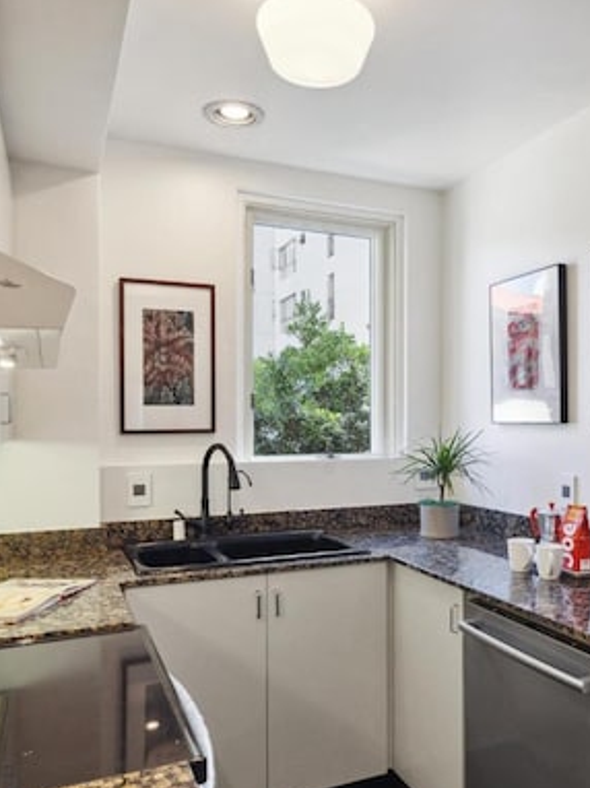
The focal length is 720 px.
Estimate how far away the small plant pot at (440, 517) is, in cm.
283.4
